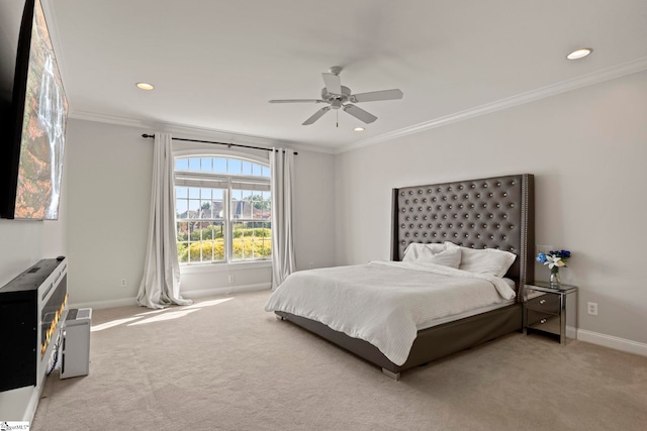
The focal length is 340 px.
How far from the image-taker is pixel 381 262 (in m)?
4.65

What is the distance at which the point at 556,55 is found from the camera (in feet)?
9.53

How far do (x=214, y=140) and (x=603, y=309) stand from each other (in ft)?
17.5

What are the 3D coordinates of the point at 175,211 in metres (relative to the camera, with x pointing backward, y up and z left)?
(-5.06, 0.06, 2.19)

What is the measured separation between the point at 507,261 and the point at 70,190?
538cm

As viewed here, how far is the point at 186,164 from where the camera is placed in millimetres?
5355

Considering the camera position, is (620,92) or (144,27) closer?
(144,27)

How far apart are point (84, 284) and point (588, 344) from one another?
5813 mm

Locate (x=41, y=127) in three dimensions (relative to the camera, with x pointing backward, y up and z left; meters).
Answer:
(-1.75, 0.45, 1.44)

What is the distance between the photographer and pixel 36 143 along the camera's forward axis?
1.65 m

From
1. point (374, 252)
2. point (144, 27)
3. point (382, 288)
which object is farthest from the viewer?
point (374, 252)

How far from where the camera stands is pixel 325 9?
228cm

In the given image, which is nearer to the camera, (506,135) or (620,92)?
(620,92)

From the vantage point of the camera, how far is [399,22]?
7.97ft

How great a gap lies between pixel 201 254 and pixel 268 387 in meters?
3.42

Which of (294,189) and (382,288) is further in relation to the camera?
(294,189)

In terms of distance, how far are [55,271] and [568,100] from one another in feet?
15.0

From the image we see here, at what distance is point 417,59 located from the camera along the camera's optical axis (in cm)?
296

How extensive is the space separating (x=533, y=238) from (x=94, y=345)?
459 centimetres

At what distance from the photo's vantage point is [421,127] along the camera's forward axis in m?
4.98

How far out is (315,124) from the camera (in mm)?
4941

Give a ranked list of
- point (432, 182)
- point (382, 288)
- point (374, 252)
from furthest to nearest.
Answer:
1. point (374, 252)
2. point (432, 182)
3. point (382, 288)

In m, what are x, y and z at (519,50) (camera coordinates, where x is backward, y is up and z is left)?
(-2.84, 1.37, -1.62)
